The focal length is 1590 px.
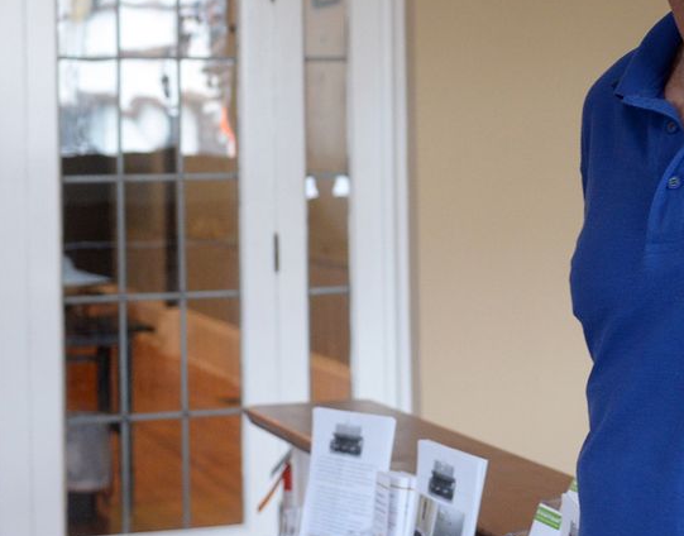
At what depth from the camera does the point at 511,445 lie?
533 cm

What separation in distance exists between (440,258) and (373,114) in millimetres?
528

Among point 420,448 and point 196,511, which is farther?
point 196,511

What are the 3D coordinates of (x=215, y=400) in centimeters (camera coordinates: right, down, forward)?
(-41, 43, 523)

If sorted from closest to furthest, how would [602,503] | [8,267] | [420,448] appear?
[602,503] → [420,448] → [8,267]

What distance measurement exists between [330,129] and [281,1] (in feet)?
1.45

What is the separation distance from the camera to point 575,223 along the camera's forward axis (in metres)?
5.35

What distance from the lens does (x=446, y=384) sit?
17.3 ft

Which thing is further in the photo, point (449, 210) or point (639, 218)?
point (449, 210)

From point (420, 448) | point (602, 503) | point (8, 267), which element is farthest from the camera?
point (8, 267)

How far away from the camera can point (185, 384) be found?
5198 mm

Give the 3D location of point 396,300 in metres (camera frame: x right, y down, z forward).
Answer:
(0.18, 0.11, 5.31)

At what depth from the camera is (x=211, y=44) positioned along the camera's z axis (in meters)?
5.19

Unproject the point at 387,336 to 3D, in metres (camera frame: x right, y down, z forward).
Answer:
(0.15, 0.23, 5.33)

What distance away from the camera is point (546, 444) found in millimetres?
5377

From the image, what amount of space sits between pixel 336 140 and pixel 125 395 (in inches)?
42.5

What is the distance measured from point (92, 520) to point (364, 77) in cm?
169

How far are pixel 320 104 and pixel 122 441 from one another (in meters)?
1.28

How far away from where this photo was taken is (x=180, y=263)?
5171 mm

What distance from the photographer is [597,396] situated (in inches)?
58.9

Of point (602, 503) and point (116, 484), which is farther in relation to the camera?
point (116, 484)

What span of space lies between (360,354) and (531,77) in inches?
42.9

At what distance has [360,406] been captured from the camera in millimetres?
3598
